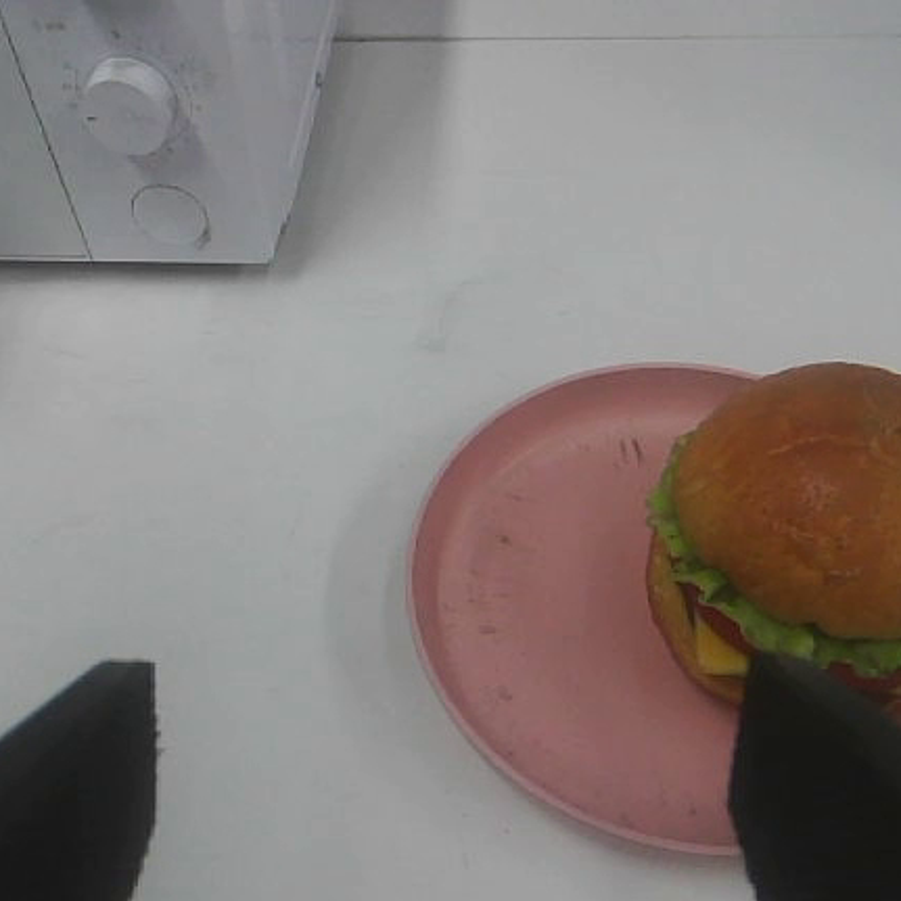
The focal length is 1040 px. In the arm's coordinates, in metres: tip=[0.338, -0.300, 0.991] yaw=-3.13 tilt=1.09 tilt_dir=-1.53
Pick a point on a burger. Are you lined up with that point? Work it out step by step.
Burger: at (830, 534)
Spot straight below the gripper: below the image
Gap right in the image ≈ 0.112 m
Gap up in the image ≈ 0.132 m
Image right, in the arm's axes = (cos(yaw), sin(yaw)) = (cos(-3.13), sin(-3.13)) = (-1.000, -0.012)
Image up, in the arm's axes = (-sin(yaw), cos(yaw)) = (0.012, -1.000)
Move = gap right * image right + gap up * image up = 0.112 * (-1.000, -0.012) + 0.132 * (0.012, -1.000) = (-0.110, -0.133) m
Target = tip + move = (0.338, -0.300) + (-0.110, -0.133) = (0.228, -0.433) m
Length of the move = sqrt((-0.110)^2 + (-0.133)^2) = 0.173 m
Lined up (within 0.02 m)? 0.173 >= 0.02, so no
